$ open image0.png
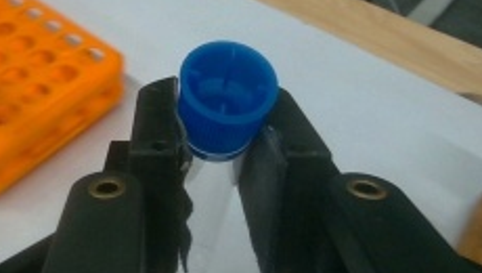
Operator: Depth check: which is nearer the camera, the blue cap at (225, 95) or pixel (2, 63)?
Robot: The blue cap at (225, 95).
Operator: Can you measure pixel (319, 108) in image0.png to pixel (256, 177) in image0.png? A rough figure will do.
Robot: 10 inches.
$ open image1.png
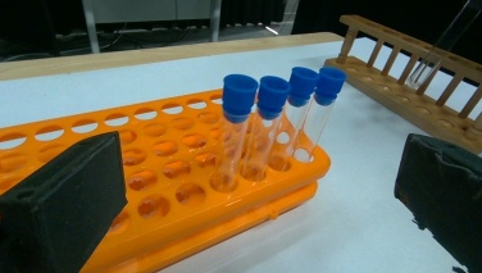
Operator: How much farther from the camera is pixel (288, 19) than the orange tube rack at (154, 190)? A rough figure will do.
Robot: 102 inches.
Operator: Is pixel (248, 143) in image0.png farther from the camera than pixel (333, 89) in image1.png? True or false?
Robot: False.
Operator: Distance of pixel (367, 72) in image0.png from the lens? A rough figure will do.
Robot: 15 inches.
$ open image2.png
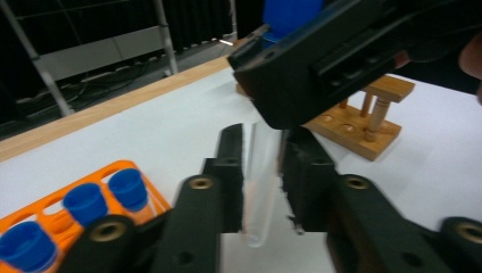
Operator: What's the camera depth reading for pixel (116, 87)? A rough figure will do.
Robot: 73 inches.
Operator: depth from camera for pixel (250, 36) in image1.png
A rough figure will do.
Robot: 92 inches.
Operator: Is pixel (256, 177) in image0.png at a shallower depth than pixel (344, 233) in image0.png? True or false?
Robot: False.
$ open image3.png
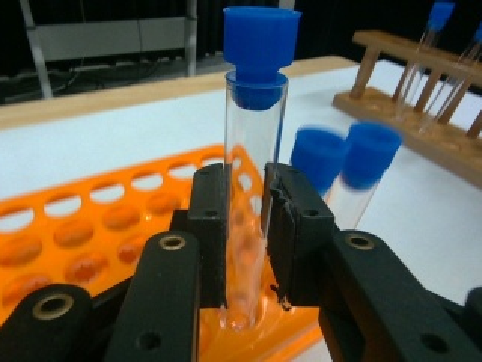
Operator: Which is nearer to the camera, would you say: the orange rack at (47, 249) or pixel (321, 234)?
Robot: Pixel (321, 234).
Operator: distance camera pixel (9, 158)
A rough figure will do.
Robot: 10 inches.
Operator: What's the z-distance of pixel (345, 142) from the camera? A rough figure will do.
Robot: 4 inches.
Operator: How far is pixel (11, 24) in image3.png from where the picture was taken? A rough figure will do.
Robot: 64 inches.
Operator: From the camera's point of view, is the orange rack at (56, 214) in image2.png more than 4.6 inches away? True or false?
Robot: True.
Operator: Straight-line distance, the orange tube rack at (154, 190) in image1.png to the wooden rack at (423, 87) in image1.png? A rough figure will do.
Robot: 16 inches.
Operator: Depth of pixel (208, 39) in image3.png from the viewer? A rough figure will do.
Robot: 90 inches.
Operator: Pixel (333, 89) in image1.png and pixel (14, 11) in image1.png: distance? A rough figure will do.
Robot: 70 inches.
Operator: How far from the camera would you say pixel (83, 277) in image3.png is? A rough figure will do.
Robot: 5 inches.
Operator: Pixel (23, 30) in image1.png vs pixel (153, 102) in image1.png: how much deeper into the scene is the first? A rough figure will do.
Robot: 45 inches.
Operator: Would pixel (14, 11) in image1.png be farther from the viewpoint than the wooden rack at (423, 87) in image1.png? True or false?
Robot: True.
